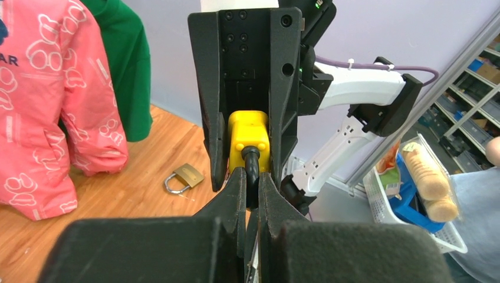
From one end to the other, the lock at 190,176 is roughly 9.2 cm.
The real width of the lock at 190,176 is roughly 5.8 cm.
